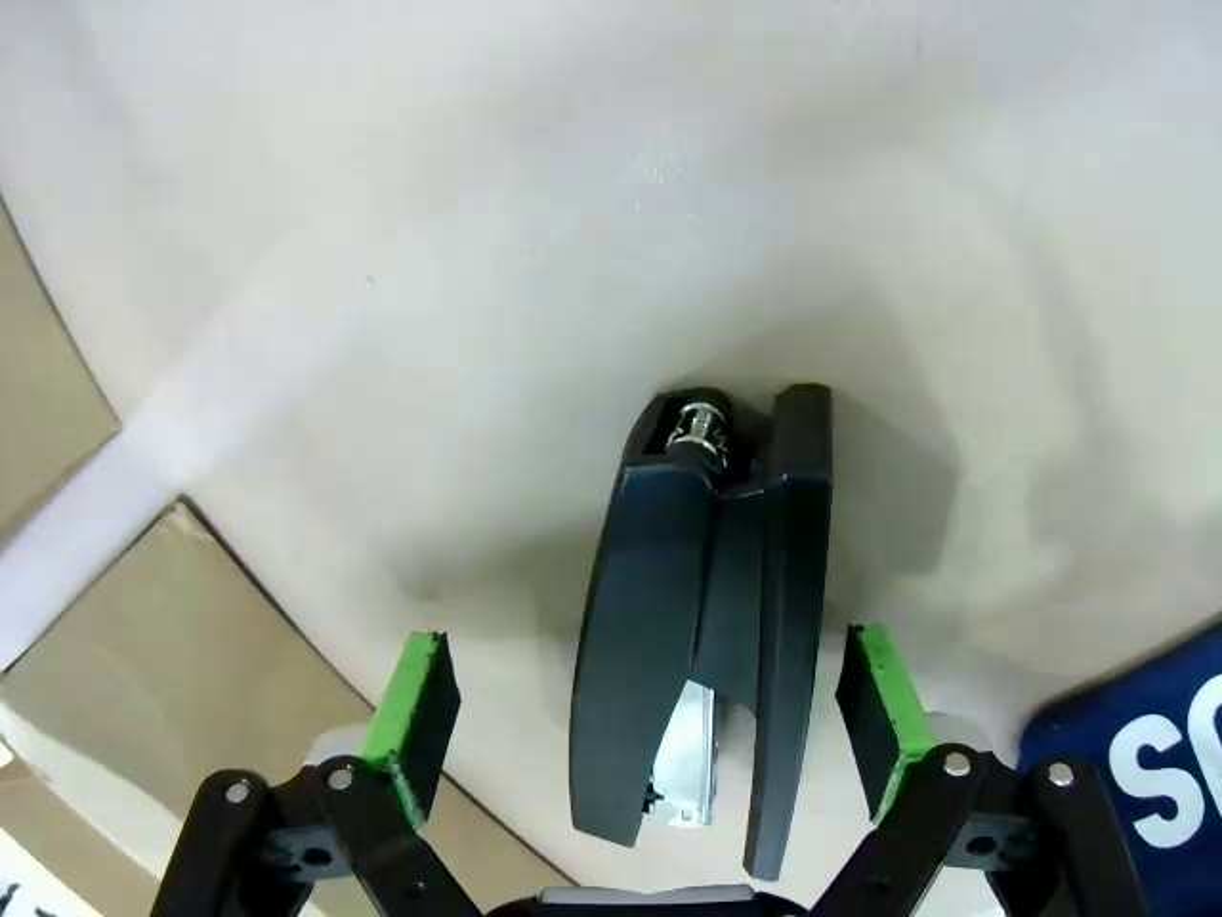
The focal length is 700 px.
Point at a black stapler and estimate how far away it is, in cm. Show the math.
Pixel: (711, 564)
Edges: (586, 604), (819, 635)
Span in the image = sqrt((819 - 586)^2 + (635 - 604)^2) = 235 px
Actual span ≈ 3.9 cm
Distance = focal length * actual span / span in the image = 700 * 3.9 / 235 = 11.6 cm
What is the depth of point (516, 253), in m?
0.12
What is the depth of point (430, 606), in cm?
16.7
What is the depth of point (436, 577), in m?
0.16
